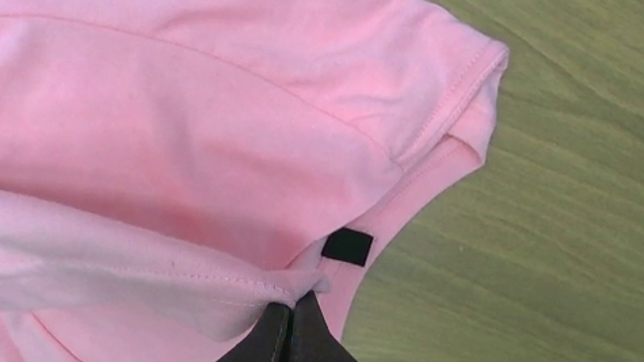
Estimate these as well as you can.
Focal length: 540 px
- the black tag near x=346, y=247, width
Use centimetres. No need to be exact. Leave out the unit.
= 2
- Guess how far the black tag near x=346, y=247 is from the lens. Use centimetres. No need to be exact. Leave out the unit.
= 25
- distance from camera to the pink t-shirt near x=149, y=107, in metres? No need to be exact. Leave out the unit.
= 0.23
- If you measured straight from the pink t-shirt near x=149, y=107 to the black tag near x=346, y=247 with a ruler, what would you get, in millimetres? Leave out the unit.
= 107
